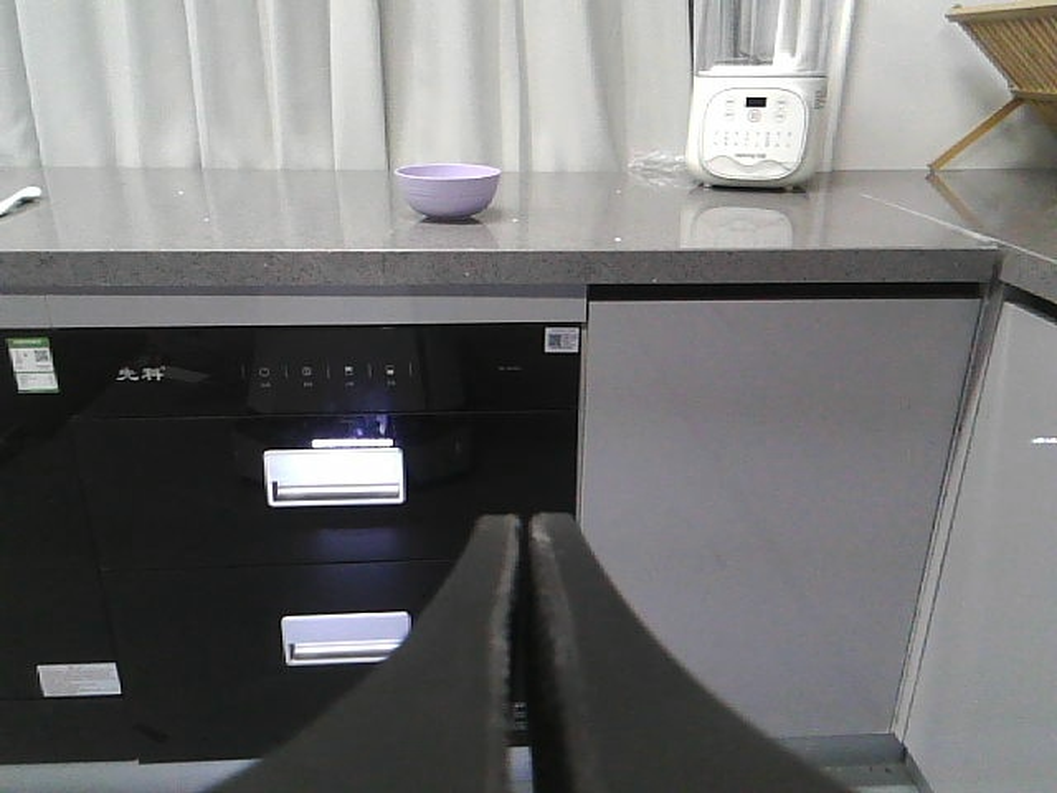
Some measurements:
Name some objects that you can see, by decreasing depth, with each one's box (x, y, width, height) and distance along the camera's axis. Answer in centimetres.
1. clear plastic wrap: [628, 150, 71, 38]; 150.9 cm
2. white curtain: [0, 0, 690, 170]; 146.2 cm
3. white blender: [685, 0, 146, 188]; 121.2 cm
4. black built-in oven: [3, 324, 577, 436]; 101.8 cm
5. purple bowl: [395, 164, 105, 56]; 99.3 cm

